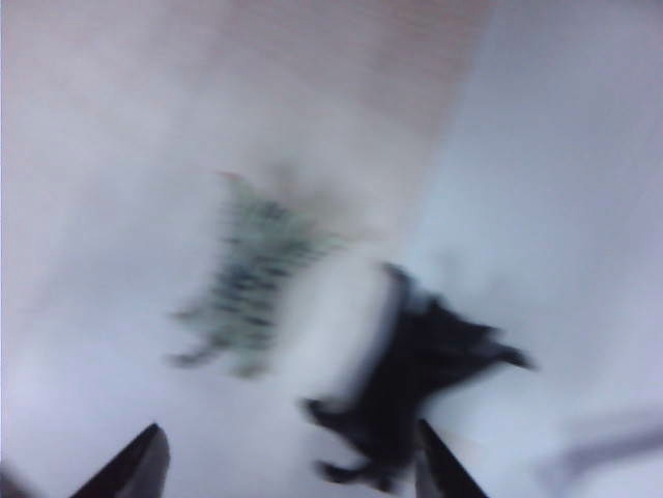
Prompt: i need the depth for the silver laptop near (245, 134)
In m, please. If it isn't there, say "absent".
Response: absent

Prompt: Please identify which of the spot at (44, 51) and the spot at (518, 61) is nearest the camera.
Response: the spot at (518, 61)

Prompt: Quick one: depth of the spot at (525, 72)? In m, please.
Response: 0.127 metres

